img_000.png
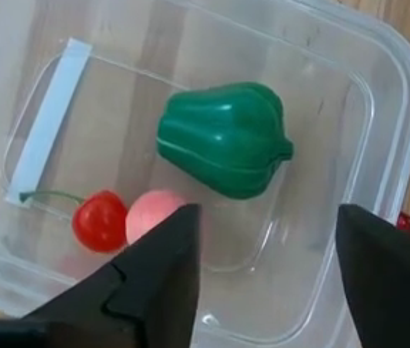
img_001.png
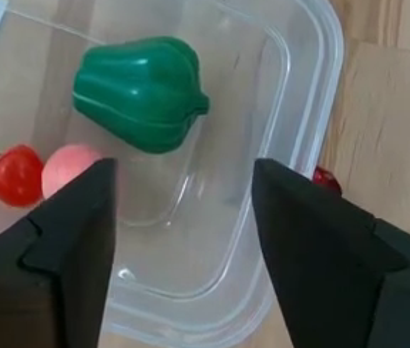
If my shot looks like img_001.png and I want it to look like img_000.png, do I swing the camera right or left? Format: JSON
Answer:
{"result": "left"}
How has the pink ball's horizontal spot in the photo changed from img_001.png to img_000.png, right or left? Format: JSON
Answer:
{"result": "right"}
